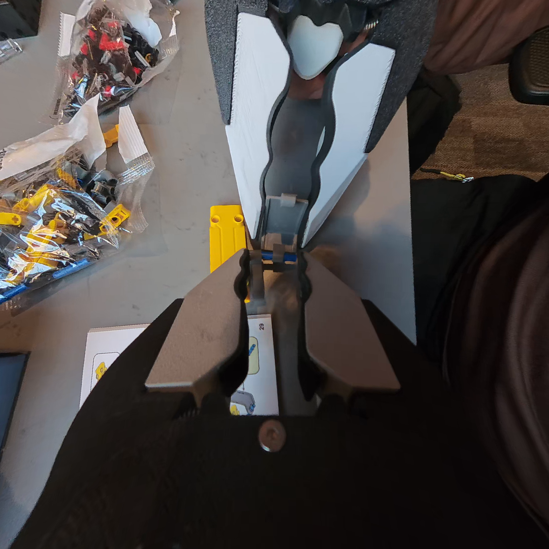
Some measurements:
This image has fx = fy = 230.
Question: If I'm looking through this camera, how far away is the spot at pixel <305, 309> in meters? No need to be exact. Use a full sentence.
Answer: The scene depth at the spot at pixel <305, 309> is 0.09m.

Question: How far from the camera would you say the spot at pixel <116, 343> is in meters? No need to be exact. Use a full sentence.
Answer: The distance from the camera to the spot at pixel <116, 343> is 0.16m.

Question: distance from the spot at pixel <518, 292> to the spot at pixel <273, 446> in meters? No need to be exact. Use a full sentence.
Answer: The distance of the spot at pixel <518, 292> from the spot at pixel <273, 446> is about 0.22m.

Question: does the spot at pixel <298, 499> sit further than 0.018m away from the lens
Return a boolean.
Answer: True

